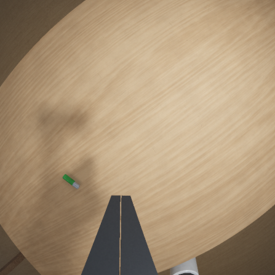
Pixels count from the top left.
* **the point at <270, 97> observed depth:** 34 cm
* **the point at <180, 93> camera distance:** 37 cm
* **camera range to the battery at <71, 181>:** 41 cm
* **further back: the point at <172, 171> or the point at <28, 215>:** the point at <28, 215>
